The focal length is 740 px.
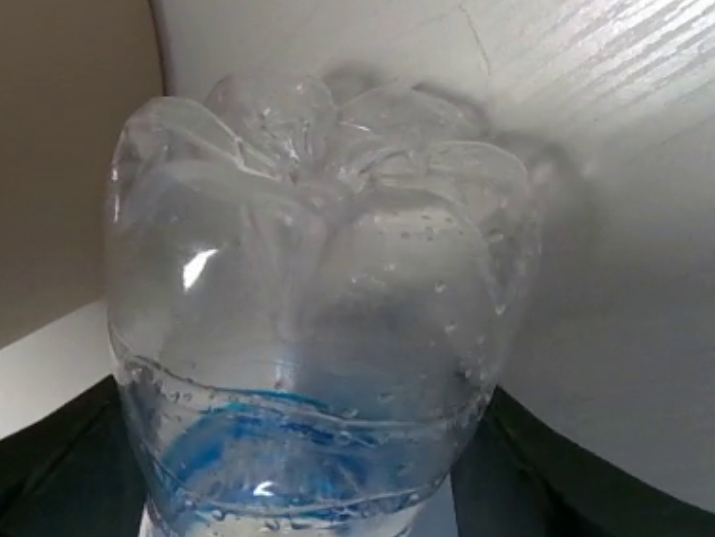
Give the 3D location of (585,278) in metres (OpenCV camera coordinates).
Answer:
(0.039, 0.002, 0.127)

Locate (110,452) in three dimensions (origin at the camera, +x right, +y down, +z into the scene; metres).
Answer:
(-0.038, 0.029, 0.113)

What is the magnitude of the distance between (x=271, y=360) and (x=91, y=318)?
0.139m

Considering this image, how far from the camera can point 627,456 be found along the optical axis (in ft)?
0.440

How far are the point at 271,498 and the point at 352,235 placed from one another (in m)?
0.043

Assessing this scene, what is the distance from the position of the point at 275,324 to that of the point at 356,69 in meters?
0.055

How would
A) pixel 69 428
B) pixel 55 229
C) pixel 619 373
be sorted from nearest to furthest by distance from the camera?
pixel 69 428, pixel 619 373, pixel 55 229

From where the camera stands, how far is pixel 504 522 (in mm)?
100

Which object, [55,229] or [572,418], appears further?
[55,229]

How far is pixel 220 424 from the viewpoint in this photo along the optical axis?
0.113 meters

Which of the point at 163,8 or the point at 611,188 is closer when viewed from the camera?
the point at 611,188

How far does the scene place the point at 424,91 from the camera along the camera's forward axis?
0.135 metres

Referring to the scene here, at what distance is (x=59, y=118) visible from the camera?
0.508ft

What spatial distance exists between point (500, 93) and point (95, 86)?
0.289ft

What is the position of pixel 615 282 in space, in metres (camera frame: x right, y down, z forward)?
(0.043, 0.002, 0.124)

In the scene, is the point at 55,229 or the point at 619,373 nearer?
the point at 619,373

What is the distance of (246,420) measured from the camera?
0.367 ft

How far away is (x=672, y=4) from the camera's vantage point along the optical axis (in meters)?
0.106

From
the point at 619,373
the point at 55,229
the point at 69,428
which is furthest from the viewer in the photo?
the point at 55,229

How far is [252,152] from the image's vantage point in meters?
0.130

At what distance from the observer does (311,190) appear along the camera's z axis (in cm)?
12.5

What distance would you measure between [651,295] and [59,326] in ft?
0.647
